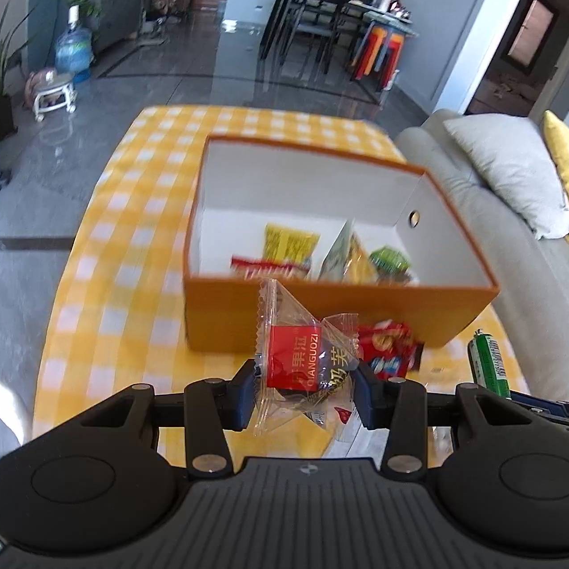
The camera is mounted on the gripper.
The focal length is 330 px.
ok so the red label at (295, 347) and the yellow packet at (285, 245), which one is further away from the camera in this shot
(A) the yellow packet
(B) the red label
(A) the yellow packet
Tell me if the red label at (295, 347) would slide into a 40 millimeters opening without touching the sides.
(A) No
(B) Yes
(B) Yes
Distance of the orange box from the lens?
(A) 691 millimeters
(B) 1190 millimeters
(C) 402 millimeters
(C) 402 millimeters
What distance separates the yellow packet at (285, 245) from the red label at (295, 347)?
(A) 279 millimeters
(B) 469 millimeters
(A) 279 millimeters
